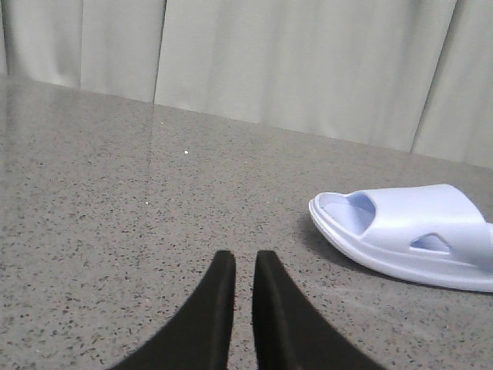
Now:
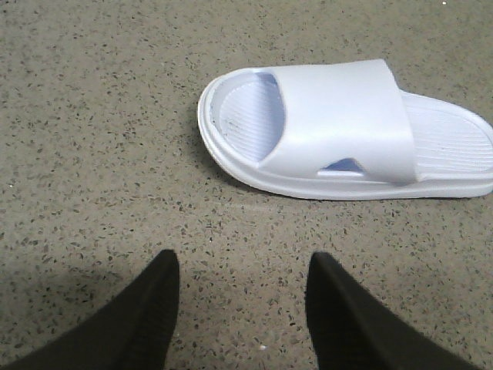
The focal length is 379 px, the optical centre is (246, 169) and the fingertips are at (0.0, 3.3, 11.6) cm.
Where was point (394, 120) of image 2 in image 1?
[465, 212]
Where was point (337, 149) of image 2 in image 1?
[422, 226]
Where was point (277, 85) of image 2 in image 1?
[365, 196]
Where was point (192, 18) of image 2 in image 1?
[294, 180]
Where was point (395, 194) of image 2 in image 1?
[486, 284]
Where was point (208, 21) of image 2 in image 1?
[304, 182]
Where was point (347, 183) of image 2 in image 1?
[437, 262]
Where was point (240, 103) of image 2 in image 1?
[337, 211]
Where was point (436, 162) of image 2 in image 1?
out of view
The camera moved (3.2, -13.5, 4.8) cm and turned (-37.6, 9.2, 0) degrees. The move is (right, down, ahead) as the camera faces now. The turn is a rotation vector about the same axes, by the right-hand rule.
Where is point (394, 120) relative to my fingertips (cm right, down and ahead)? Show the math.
Same point in image 1: (465, 212)
Lens distortion: small
With the camera's turn undone = (465, 212) rotated by (37.6, -9.2, 0) degrees = (415, -53)
Parallax in y = -53 - 120 = -173 px
Pixels from centre = -53 - 169 = -222 px
Depth = (focal length * move down - pixels from centre * move ahead) / parallax = (379 * (-13.5) - (-222) * 4.8) / (-173) = (-5116.5 - (-1065.6)) / (-173) = -4050.9 / (-173) = 23.4 cm
Right of the camera = (x - centre x) * depth / focal length = (394 - 246) * 23.4 / 379 = 9.1 cm
Down from the camera = (y - centre y) * depth / focal length = (120 - 169) * 23.4 / 379 = -3.0 cm
From the fingertips = (right, down, depth) - fingertips = (9.1, -3.0, 23.4) - (0.0, 3.3, 11.6) = (9.1, -6.3, 11.8) cm
Between the fingers? no
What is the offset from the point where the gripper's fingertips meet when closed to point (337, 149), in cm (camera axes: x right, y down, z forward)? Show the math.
Same point in image 1: (422, 226)
Lens distortion: small
With the camera's turn undone = (422, 226) rotated by (37.6, -9.2, 0) degrees = (368, -37)
Parallax in y = -37 - 149 = -186 px
Pixels from centre = -37 - 169 = -206 px
Depth = (focal length * move down - pixels from centre * move ahead) / parallax = (379 * (-13.5) - (-206) * 4.8) / (-186) = (-5116.5 - (-988.8)) / (-186) = -4127.7 / (-186) = 22.2 cm
Right of the camera = (x - centre x) * depth / focal length = (337 - 246) * 22.2 / 379 = 5.3 cm
Down from the camera = (y - centre y) * depth / focal length = (149 - 169) * 22.2 / 379 = -1.2 cm
From the fingertips = (right, down, depth) - fingertips = (5.3, -1.2, 22.2) - (0.0, 3.3, 11.6) = (5.3, -4.5, 10.6) cm
Between the fingers? no
